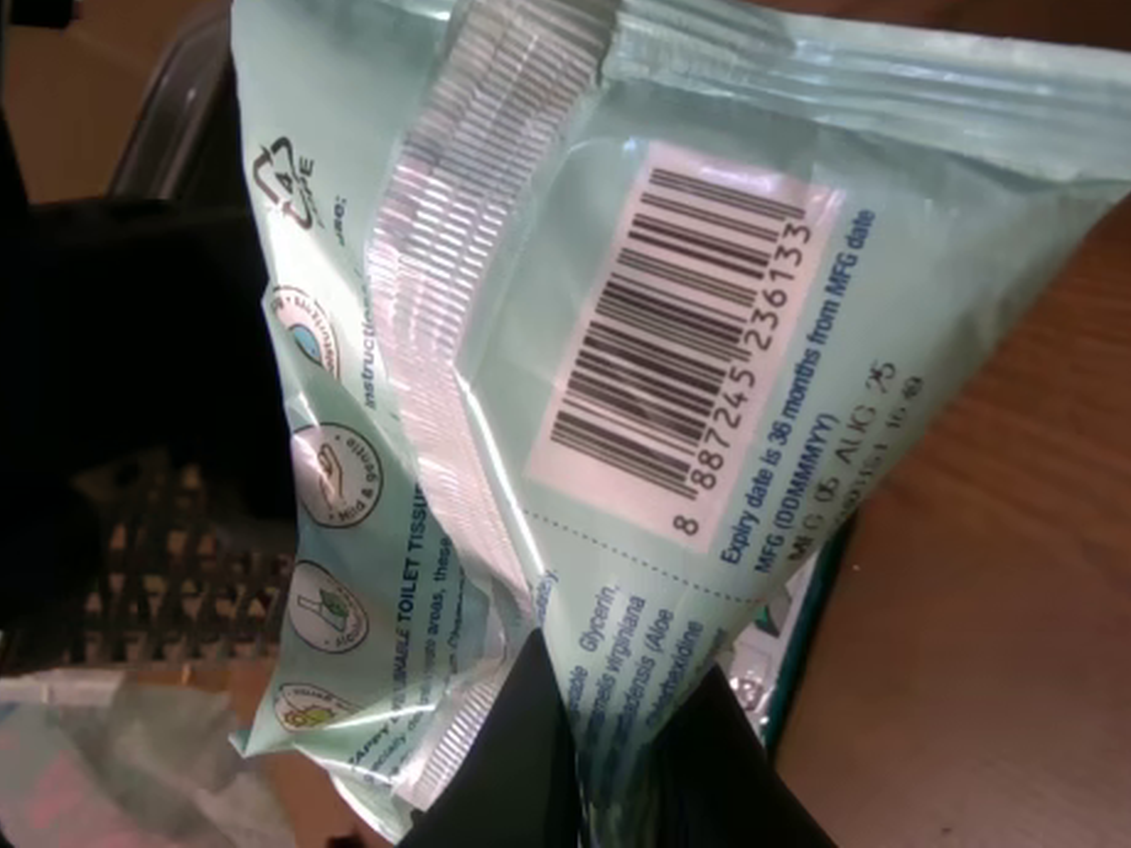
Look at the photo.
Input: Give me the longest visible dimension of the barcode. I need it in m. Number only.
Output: 0.030
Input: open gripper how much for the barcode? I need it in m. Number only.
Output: 0.016
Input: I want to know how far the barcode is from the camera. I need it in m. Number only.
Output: 0.061
